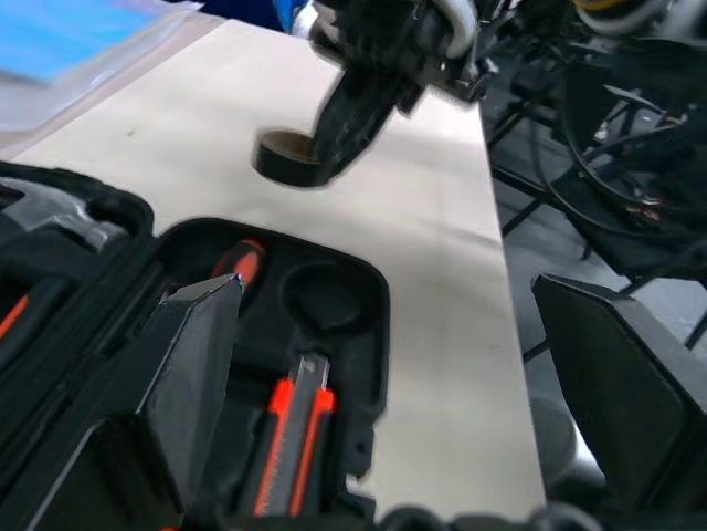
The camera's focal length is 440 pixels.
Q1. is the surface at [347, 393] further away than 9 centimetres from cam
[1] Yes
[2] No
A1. 1

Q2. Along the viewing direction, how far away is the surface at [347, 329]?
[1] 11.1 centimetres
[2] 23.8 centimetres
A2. 2

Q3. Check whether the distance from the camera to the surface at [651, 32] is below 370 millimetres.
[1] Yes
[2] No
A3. 1

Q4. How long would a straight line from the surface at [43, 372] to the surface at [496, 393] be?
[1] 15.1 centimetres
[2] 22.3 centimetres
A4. 2

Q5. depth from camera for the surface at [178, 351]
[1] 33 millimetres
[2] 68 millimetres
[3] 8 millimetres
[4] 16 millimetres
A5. 2

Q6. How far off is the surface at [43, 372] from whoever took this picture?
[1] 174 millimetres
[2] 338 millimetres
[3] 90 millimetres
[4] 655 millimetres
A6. 1

